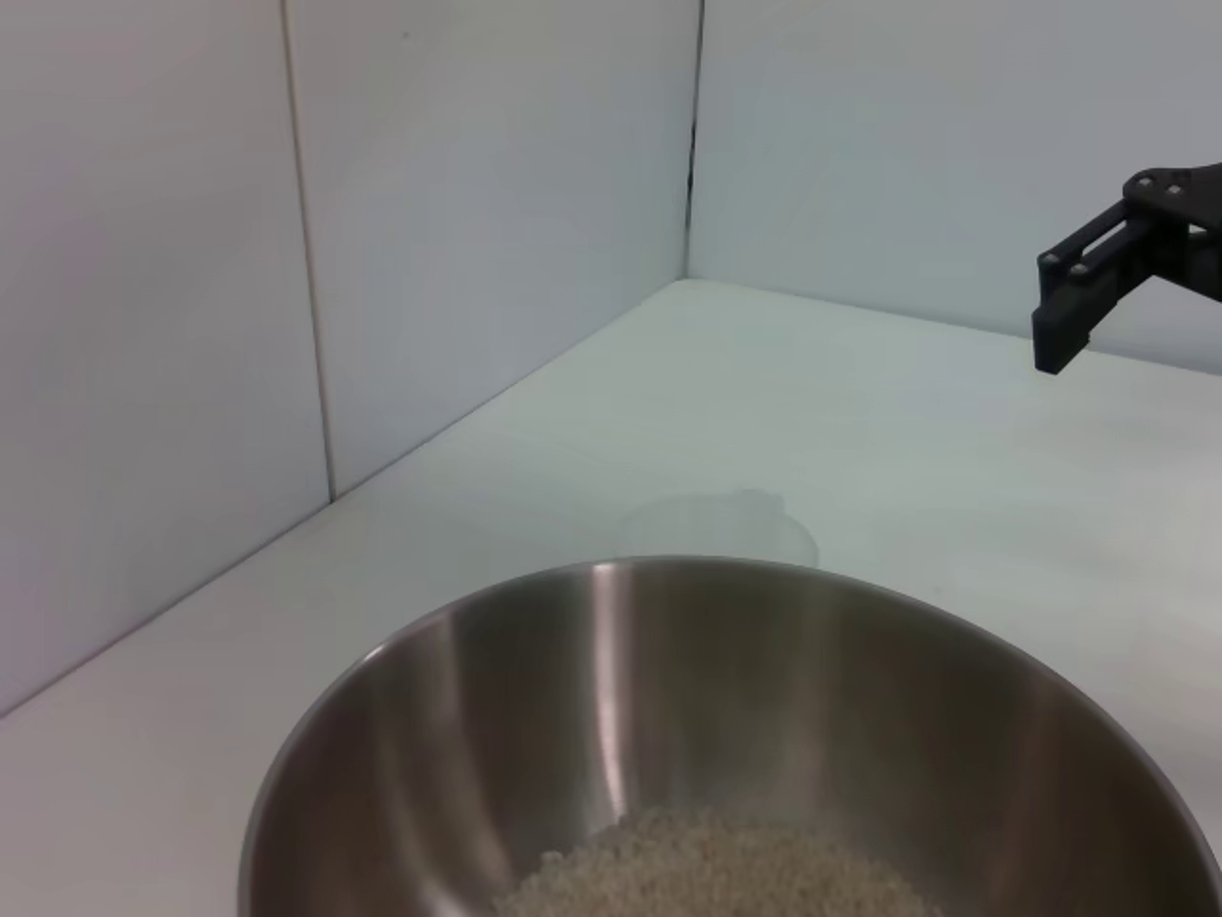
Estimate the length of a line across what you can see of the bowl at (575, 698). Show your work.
True span ~ 21.4 cm
Opposite edges: (289, 737), (1129, 737)
Apparent span = 1129 - 289 = 840 px
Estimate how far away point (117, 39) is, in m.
0.401
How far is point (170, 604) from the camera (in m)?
0.496
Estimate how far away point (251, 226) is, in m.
0.479
